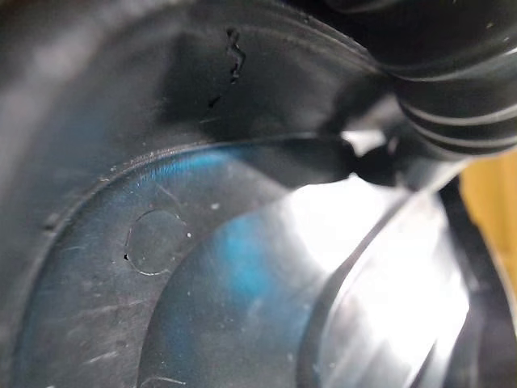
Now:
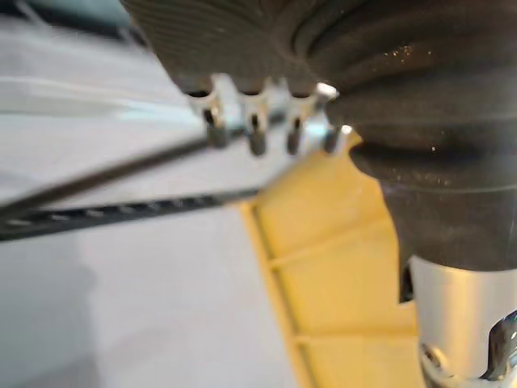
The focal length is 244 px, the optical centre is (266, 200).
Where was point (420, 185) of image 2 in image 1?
on the gripper
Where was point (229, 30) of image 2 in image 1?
moved
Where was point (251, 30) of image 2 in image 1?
moved
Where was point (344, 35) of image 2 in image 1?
on the gripper
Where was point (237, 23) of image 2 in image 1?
moved
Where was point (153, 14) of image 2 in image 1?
moved
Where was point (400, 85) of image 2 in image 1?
on the gripper
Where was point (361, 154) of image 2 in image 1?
on the gripper
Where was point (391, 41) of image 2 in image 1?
on the gripper
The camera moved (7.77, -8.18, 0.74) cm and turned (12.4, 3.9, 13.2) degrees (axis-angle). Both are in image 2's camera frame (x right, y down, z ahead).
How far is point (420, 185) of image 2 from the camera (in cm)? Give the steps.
In image 1: it moves with the camera, so can't triangulate
Depth ≈ 6.4 cm
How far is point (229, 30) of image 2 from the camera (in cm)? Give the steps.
In image 1: it moved, so can't triangulate
Depth ≈ 8.3 cm
